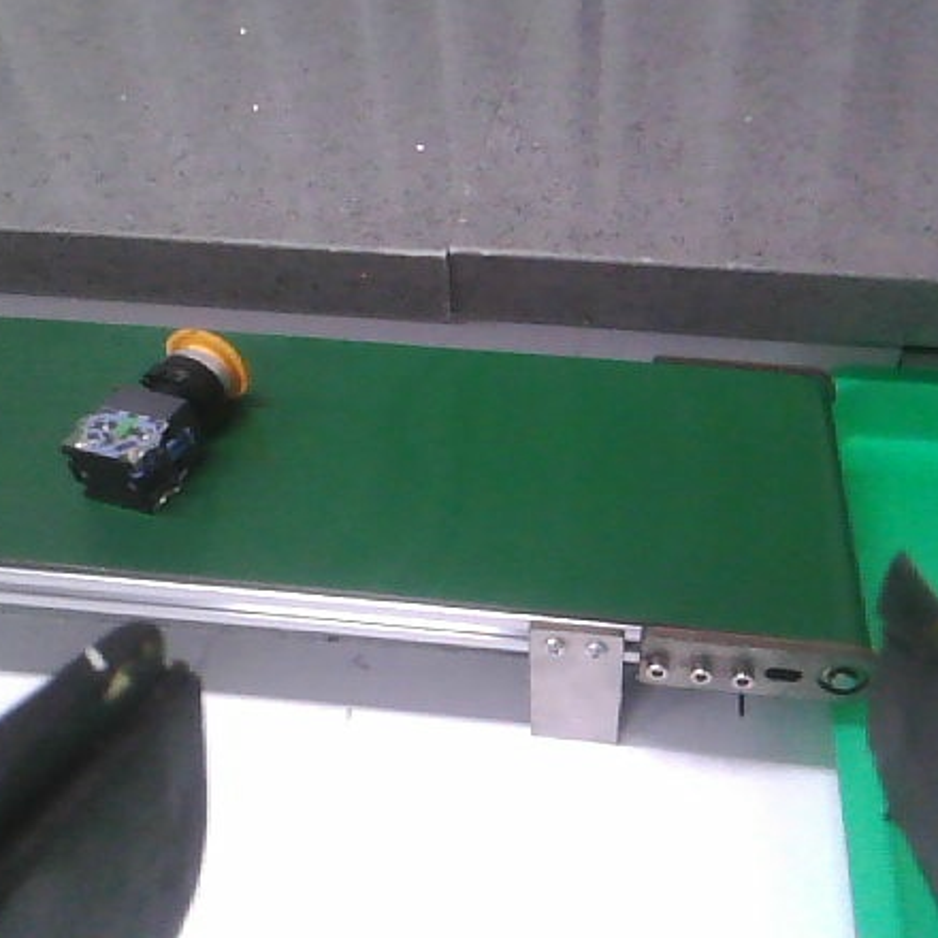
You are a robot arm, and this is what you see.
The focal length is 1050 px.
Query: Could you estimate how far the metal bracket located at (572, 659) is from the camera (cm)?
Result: 37.4 cm
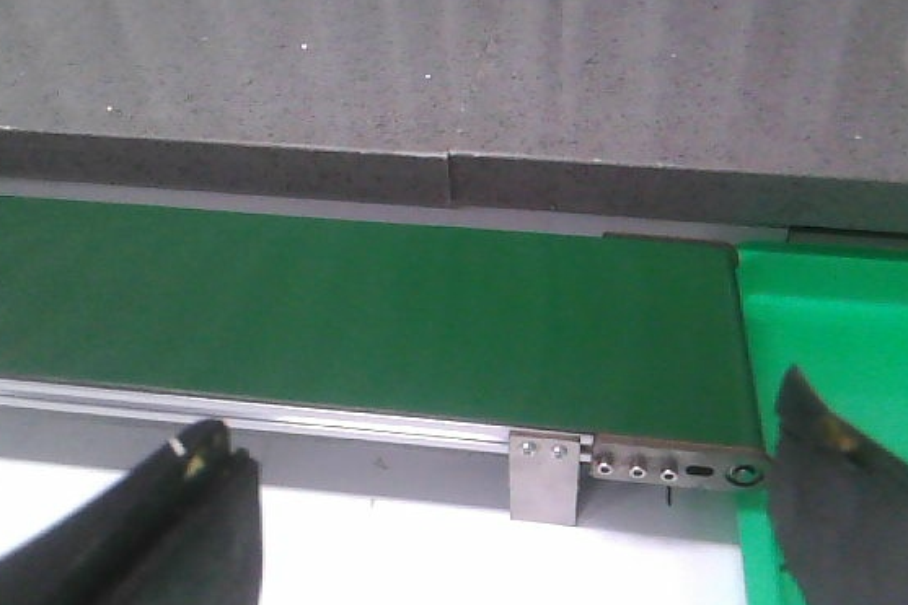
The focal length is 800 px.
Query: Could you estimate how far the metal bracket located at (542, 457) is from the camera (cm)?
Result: 38.1 cm
